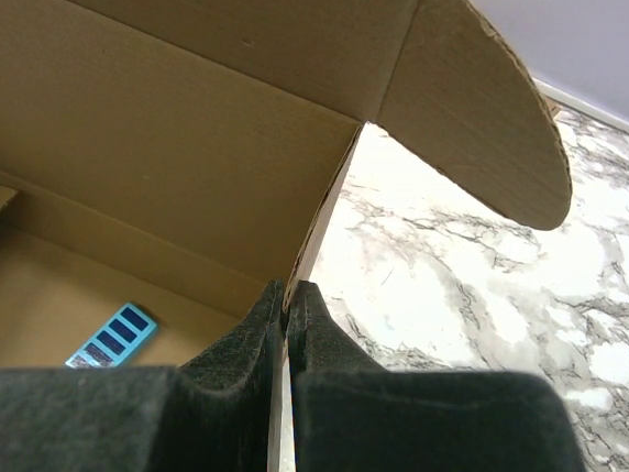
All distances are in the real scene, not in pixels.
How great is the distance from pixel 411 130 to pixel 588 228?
14.83 inches

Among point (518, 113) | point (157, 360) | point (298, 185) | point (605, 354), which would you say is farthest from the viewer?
point (605, 354)

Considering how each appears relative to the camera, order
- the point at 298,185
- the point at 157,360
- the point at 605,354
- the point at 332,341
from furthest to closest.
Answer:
the point at 605,354 > the point at 157,360 > the point at 298,185 > the point at 332,341

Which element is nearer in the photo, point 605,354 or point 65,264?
point 65,264

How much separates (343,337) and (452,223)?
33.1cm

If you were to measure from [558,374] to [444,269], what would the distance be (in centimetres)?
12.3

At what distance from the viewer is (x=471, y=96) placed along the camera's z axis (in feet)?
0.39

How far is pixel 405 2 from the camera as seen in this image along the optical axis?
0.11m

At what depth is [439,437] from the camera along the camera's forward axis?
0.03 metres

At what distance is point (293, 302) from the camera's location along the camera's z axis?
0.397 ft

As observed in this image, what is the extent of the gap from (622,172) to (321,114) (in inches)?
18.01

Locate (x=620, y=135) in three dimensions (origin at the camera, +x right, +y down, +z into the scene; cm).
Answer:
(34.5, -11.3, 48.6)

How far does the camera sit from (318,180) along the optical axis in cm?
17.0

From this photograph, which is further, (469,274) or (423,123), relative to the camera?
(469,274)

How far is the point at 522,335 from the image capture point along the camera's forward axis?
0.36 m

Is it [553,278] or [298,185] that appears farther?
[553,278]

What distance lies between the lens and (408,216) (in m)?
0.40

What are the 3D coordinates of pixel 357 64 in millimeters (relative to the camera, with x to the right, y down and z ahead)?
(12, -49, 123)

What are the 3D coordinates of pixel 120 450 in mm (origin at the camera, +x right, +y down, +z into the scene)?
(-14, 15, 30)

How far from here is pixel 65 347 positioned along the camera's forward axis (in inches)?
11.28

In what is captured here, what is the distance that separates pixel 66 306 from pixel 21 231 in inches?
2.62

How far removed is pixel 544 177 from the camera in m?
0.13

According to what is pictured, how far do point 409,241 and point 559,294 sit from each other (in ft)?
0.47
